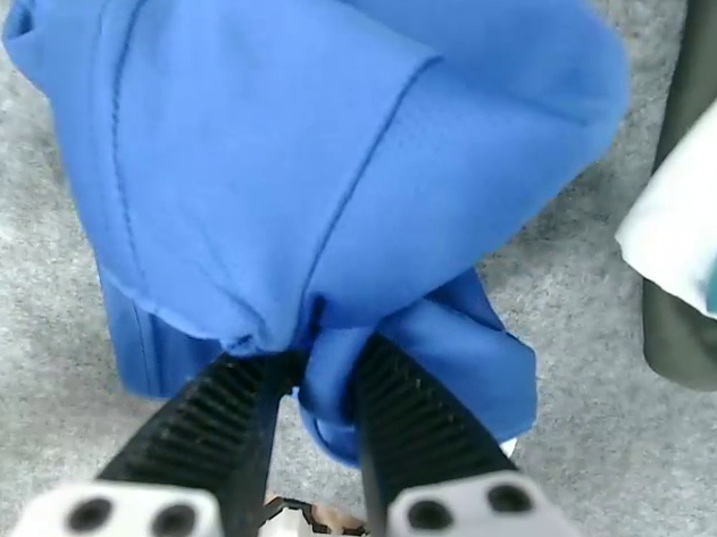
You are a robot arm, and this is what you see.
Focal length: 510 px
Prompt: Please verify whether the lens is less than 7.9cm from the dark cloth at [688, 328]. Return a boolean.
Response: False

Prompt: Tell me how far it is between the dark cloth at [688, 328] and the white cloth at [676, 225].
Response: It comes to 6.0cm.

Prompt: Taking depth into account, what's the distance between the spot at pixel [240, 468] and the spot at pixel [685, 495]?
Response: Straight line: 27.6cm.

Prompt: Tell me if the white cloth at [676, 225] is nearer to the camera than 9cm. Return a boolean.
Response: False

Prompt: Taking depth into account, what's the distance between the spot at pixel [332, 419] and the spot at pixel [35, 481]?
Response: I'd say 25.5cm.

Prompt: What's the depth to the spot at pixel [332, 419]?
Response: Estimated at 11.8cm.

